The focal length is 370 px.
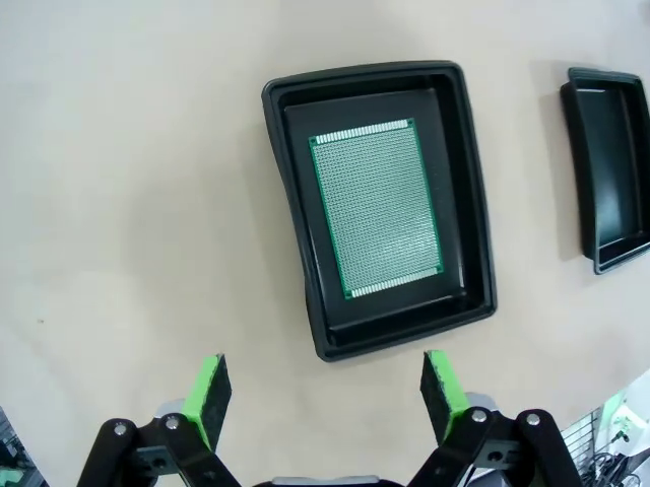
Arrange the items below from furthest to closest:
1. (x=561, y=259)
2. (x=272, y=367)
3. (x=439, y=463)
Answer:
1. (x=561, y=259)
2. (x=272, y=367)
3. (x=439, y=463)

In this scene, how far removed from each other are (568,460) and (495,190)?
0.24m

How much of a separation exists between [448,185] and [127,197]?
238mm

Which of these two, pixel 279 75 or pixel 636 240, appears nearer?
pixel 279 75

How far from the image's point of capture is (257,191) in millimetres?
248

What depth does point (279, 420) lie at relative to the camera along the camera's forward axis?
10.88 inches

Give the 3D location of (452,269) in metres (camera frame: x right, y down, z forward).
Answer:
(0.100, 0.017, 0.276)

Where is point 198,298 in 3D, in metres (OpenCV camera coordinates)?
(-0.092, 0.037, 0.253)

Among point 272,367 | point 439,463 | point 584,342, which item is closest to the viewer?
point 439,463

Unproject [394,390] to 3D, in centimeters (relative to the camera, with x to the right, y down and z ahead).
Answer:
(5.8, 11.9, 28.7)

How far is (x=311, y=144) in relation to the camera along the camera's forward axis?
0.25m

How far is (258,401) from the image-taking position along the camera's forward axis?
271 mm

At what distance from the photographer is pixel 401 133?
255mm

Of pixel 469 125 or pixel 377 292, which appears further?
pixel 377 292

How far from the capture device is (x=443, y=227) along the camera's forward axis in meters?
0.27

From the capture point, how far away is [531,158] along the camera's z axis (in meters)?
0.28

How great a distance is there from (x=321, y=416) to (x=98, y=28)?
1.197 ft

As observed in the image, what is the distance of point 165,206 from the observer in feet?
0.79

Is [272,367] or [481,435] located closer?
[481,435]

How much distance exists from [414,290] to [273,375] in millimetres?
127

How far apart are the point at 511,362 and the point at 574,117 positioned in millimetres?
235

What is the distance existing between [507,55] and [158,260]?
330 millimetres

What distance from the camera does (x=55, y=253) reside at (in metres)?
0.23
